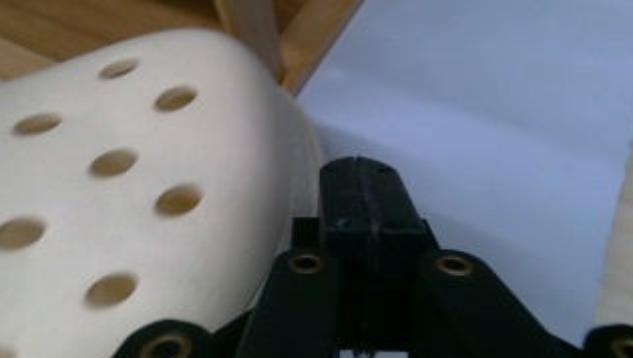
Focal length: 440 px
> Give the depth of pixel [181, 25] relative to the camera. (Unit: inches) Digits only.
8
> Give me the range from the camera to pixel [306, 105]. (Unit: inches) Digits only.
7
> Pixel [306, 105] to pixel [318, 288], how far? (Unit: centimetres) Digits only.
13
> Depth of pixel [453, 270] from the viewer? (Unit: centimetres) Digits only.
7
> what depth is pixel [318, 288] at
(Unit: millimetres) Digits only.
66
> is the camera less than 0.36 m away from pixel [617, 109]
yes
